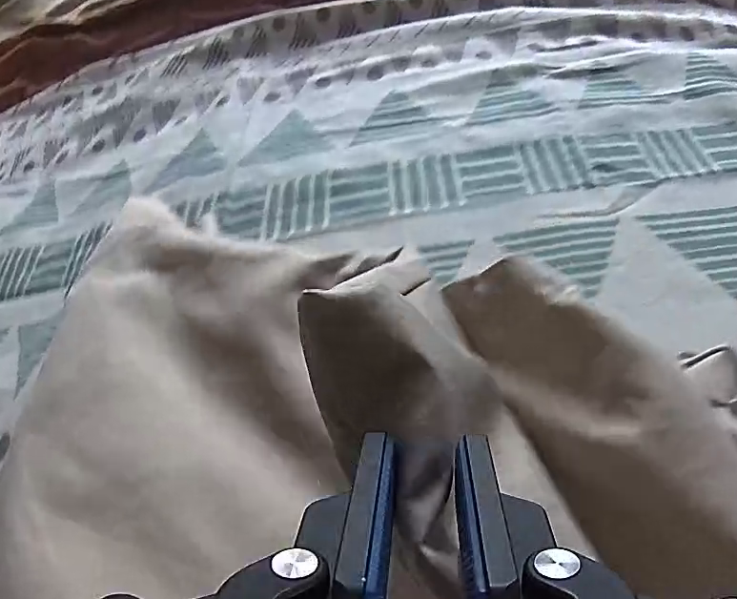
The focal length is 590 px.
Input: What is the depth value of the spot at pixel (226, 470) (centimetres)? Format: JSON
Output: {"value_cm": 23.8}
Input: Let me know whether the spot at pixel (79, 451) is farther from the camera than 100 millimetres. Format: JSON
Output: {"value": true}
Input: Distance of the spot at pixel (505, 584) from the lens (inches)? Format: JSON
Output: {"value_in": 3.0}
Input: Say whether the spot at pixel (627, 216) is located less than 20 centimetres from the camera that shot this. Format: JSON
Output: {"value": false}
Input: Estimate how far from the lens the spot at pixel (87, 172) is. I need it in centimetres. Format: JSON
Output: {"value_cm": 51.8}
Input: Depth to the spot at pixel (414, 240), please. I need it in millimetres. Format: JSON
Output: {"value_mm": 361}
